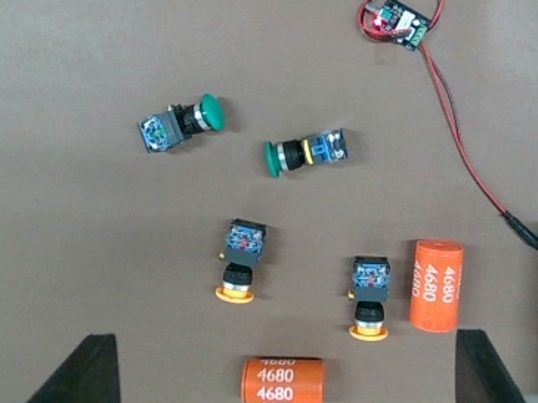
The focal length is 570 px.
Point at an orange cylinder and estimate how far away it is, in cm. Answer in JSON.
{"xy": [438, 259], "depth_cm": 54.3}
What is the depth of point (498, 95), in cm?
57.0
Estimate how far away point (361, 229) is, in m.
0.590
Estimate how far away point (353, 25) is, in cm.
57.3
